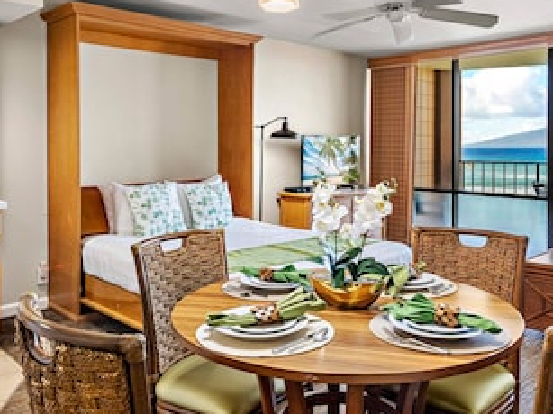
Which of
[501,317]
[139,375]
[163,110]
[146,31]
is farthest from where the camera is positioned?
[163,110]

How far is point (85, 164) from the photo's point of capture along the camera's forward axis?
475 cm

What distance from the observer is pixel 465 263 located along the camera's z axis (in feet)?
8.24

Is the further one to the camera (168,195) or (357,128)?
(357,128)

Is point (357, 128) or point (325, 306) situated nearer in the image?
point (325, 306)

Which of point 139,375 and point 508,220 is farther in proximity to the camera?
point 508,220

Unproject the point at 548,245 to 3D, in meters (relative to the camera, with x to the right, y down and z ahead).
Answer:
(2.95, 0.41, 6.09)

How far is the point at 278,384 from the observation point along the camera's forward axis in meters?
2.25

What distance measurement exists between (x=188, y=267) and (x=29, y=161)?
2.64m

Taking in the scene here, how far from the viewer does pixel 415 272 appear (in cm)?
221

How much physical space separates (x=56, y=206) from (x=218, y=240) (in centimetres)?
230

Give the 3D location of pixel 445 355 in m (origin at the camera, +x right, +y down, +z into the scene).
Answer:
(0.44, 0.38, 1.47)

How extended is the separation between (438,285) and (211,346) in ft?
3.19

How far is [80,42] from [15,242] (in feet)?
5.33

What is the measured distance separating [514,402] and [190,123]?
4082mm

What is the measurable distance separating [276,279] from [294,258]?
141cm

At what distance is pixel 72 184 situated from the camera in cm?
413

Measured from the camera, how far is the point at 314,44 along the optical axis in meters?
6.49

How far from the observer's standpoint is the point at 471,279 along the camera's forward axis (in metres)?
2.49

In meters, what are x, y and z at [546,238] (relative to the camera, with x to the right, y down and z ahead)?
(2.94, 0.34, 6.11)

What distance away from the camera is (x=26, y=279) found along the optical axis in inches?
179

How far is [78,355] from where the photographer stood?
1.07m

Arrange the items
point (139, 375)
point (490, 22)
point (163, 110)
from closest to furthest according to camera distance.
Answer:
1. point (139, 375)
2. point (490, 22)
3. point (163, 110)
